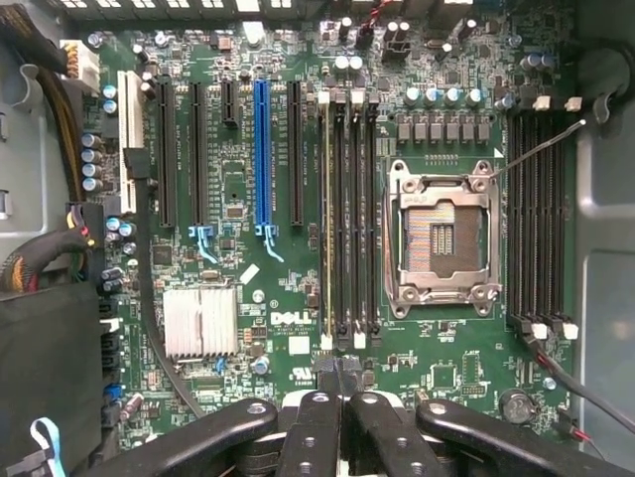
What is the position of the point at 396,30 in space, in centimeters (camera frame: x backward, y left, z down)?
(-24.4, -5.0, -13.4)

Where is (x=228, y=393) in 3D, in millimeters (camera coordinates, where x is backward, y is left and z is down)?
(-258, 58, 99)

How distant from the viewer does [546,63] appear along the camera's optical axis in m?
0.251

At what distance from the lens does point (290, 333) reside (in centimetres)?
25.8

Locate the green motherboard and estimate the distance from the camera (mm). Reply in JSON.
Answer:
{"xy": [278, 298], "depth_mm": 257}

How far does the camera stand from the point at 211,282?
0.839ft

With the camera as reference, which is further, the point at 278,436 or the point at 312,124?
the point at 312,124

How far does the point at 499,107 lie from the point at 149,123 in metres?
0.229

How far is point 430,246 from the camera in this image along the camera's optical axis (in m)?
0.256

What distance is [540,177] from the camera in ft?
0.838

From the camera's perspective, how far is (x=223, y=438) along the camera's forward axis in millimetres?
87

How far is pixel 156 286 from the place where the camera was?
25.5 cm

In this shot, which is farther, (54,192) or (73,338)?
(54,192)

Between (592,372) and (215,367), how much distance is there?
24.5cm

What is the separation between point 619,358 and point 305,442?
0.771ft

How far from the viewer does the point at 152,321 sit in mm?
251

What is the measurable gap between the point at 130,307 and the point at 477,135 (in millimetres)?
253

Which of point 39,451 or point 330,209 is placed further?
point 330,209
